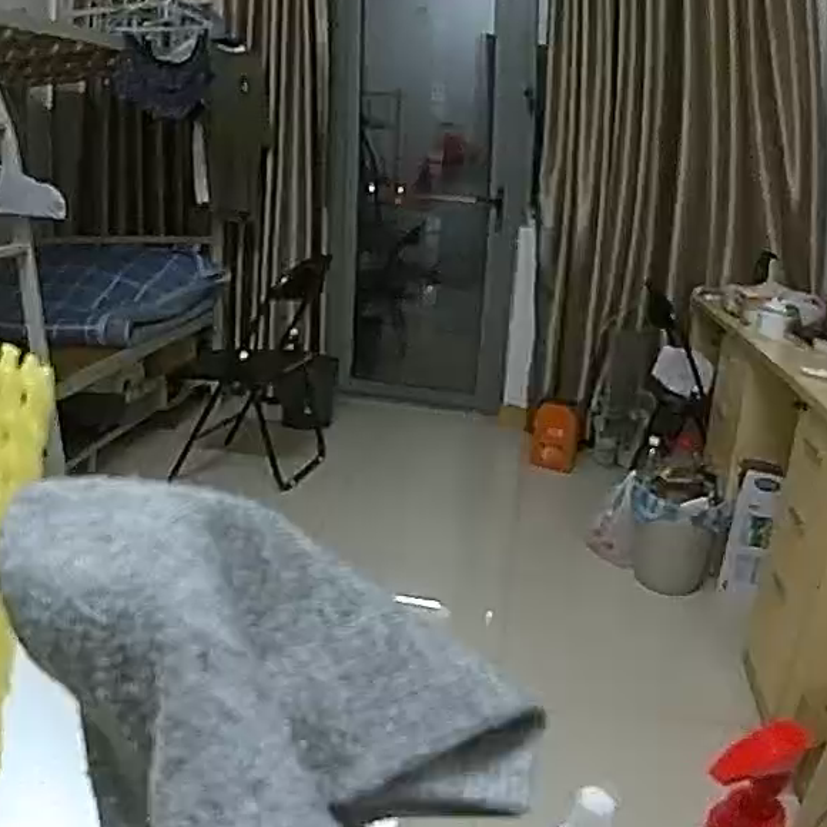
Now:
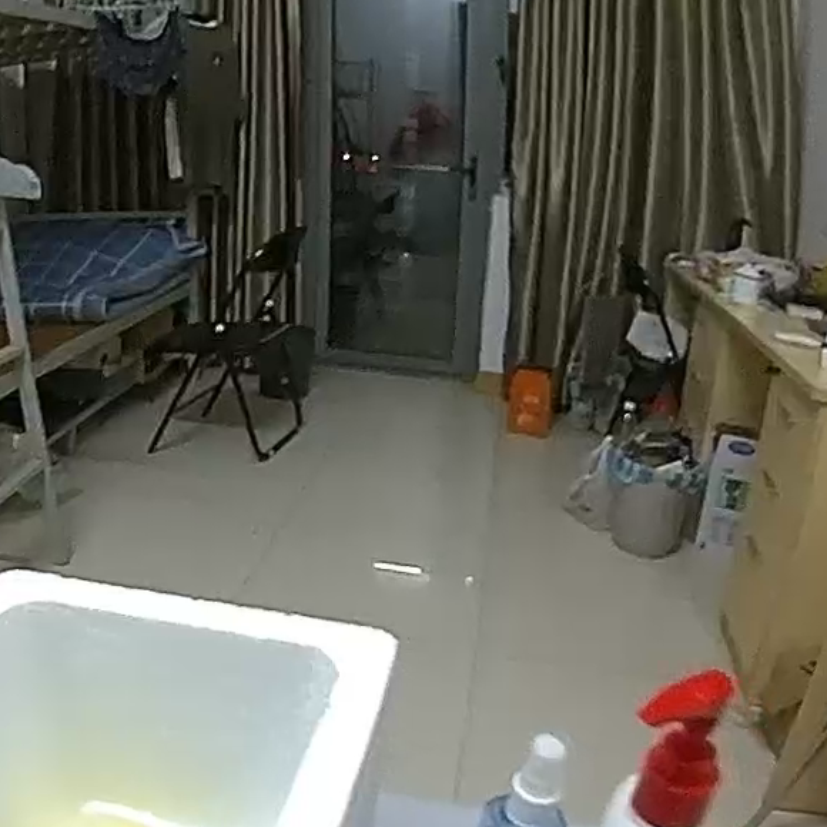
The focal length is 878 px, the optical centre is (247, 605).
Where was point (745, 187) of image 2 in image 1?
[771, 221]
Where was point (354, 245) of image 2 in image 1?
[378, 277]
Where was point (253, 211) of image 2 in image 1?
[278, 239]
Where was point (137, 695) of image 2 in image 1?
hidden
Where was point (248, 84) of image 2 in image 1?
[276, 111]
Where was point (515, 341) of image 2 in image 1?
[539, 374]
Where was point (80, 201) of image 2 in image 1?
[106, 224]
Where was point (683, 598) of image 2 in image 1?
[706, 636]
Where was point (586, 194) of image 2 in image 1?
[613, 227]
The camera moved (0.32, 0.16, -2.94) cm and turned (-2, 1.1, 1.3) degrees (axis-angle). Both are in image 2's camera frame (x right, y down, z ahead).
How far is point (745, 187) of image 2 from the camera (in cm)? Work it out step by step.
Same point in image 1: (771, 221)
Lens distortion: too large to triangulate
Estimated depth ≈ 279.9 cm
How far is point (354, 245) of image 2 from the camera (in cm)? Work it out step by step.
Same point in image 1: (378, 277)
Lens distortion: too large to triangulate
Estimated depth ≈ 361.7 cm
